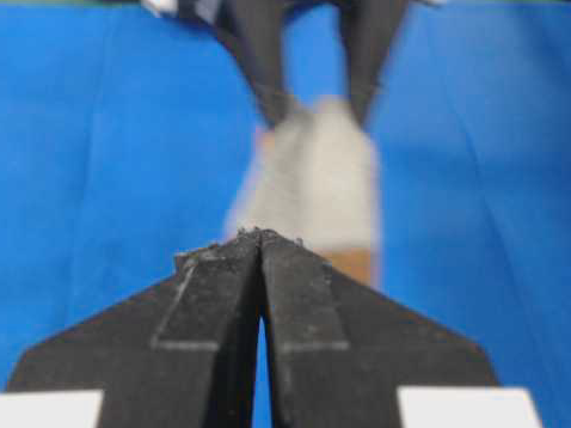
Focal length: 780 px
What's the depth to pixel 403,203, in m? approximately 0.552 m
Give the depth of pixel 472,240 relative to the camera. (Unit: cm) approximately 52.8 cm
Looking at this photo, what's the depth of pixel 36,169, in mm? approximately 562 mm
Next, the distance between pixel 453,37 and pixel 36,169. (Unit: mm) approximately 400 mm
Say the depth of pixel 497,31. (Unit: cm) approximately 74.1 cm
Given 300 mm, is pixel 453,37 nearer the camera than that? no
